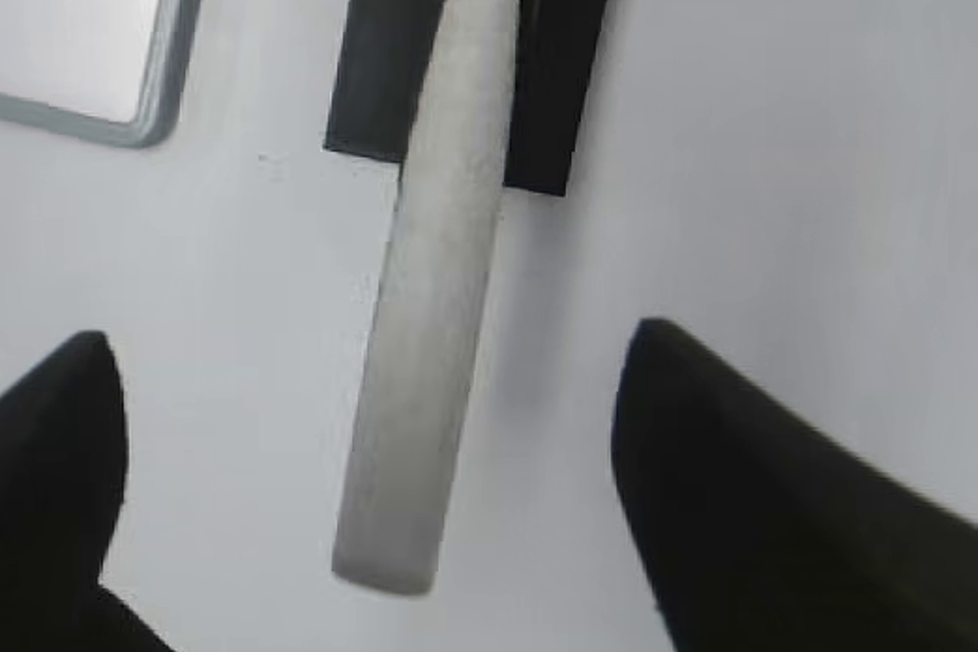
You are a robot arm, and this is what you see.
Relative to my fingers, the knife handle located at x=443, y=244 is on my right.
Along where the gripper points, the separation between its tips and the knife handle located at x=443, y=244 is 4 centimeters.
